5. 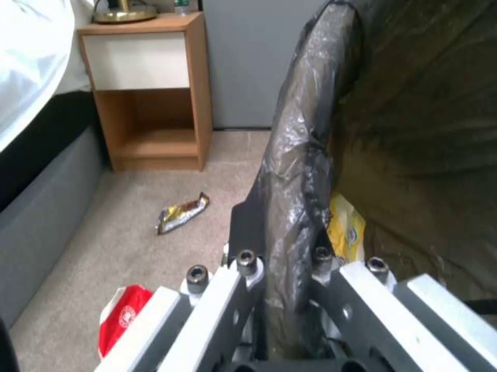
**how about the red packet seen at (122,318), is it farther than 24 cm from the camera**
Yes

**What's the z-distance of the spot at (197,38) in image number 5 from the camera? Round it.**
96 cm, roughly.

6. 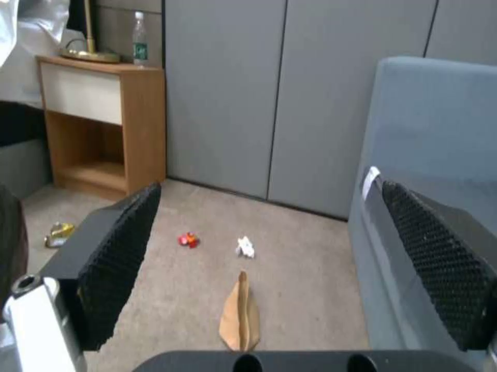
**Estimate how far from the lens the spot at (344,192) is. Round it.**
Close to 116 cm.

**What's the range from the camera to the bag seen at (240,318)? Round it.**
It's about 64 cm away.

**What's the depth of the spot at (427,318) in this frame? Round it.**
Its depth is about 39 cm.

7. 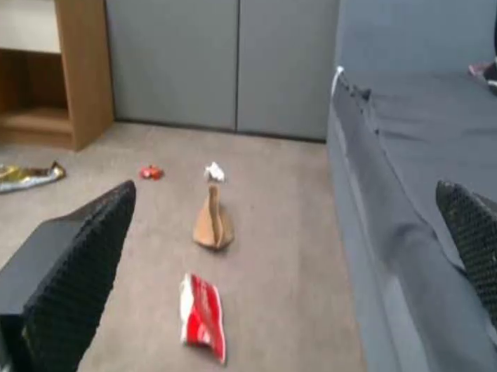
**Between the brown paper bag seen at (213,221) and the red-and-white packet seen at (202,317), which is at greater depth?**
The farther one is the brown paper bag.

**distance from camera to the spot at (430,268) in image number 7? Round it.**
The spot at (430,268) in image number 7 sits about 34 cm away.

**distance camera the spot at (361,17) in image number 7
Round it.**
115 cm.

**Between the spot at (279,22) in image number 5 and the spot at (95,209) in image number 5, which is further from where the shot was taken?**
That's the spot at (279,22) in image number 5.

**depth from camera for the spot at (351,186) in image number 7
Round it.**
Somewhere near 73 cm.

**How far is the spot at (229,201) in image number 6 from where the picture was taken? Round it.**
Somewhere near 122 cm.

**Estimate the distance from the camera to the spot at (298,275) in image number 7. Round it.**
That's 77 cm.

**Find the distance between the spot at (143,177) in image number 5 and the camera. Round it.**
Looks like 104 cm.

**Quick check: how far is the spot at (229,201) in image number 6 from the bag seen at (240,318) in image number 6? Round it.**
It comes to 62 cm.

